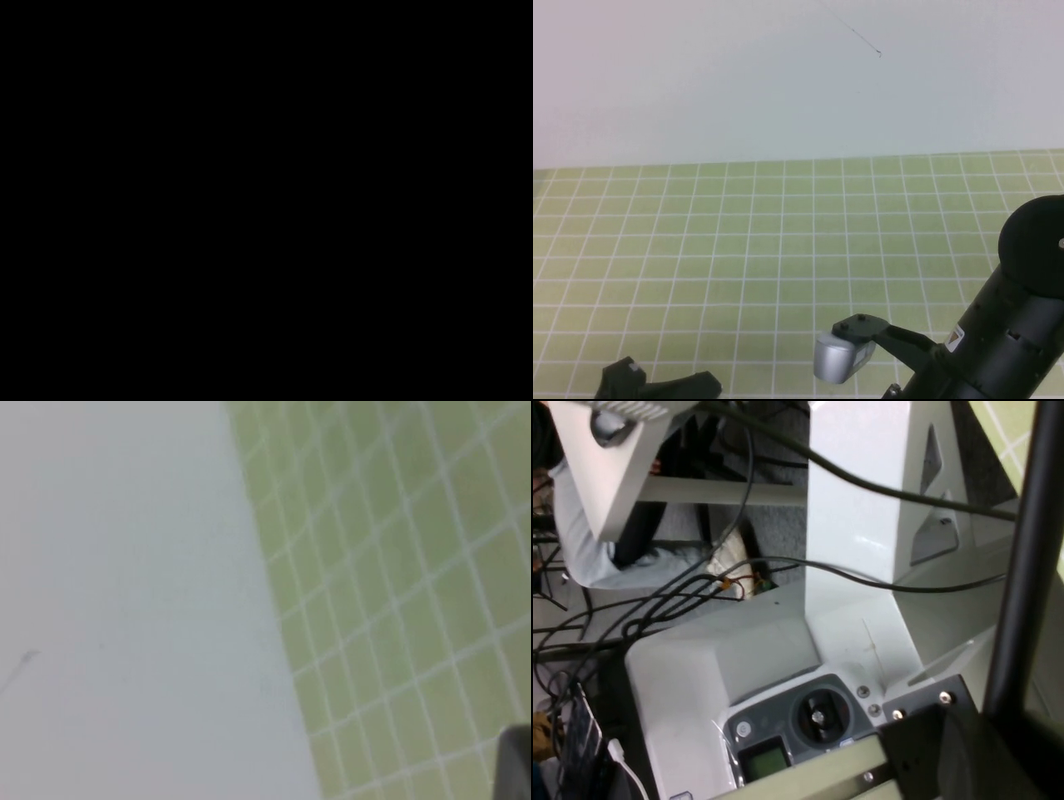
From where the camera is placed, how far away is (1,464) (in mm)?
640

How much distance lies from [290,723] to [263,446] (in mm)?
222

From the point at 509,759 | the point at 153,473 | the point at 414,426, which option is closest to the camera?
the point at 509,759

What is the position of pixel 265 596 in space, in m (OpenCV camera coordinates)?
(-0.001, -0.003, 0.680)

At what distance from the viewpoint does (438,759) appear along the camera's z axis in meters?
0.488

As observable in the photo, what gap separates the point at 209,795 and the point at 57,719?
0.392ft

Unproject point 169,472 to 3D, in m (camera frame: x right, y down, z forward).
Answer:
(-0.081, -0.108, 0.692)

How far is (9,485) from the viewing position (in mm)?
636

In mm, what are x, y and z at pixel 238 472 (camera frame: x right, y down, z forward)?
(-23, -112, 715)

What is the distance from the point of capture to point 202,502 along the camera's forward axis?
0.692m

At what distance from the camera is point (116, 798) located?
570 millimetres

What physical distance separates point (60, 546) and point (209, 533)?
0.122 m

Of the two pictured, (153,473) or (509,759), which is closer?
(509,759)

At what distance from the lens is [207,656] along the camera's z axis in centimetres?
64.0

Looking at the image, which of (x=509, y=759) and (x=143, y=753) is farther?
(x=143, y=753)

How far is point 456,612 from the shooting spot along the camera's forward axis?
446mm

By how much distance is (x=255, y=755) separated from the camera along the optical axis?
620mm

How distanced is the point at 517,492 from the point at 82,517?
369 mm

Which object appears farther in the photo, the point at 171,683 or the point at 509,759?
the point at 171,683

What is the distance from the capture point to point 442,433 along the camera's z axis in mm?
438

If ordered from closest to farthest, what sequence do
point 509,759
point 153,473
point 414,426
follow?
point 509,759 → point 414,426 → point 153,473

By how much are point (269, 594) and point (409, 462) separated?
233 millimetres

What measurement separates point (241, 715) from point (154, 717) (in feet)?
0.223
